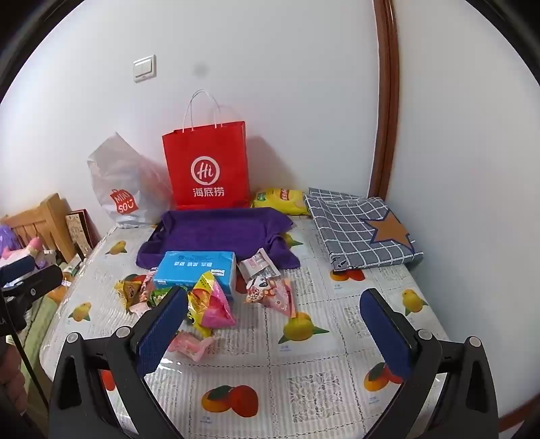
- From this vantage point, how far off is the yellow chip bag at <281, 199>? No need to be exact. Write numbers in words.
- six hundred thirty millimetres
- What's the depth to the folded checked cloth at <361, 226>? No need to be exact. Write numbers in words.
- five hundred fifty-three millimetres
- Let me know the depth of the point at <221, 124>. No need to be exact. Write numbers in words.
- five hundred fifty-one millimetres
